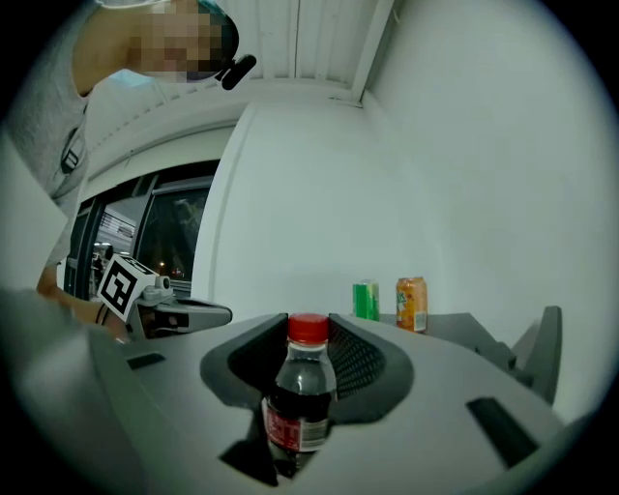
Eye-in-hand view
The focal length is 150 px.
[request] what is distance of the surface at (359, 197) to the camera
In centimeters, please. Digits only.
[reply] 71.2
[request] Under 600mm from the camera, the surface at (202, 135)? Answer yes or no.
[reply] no
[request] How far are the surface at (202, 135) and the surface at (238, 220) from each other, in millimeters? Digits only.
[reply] 1279
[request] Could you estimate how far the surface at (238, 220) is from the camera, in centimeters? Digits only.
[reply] 64.0
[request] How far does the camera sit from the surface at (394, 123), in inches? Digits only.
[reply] 28.0
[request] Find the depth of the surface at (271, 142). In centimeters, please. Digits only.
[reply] 78.8
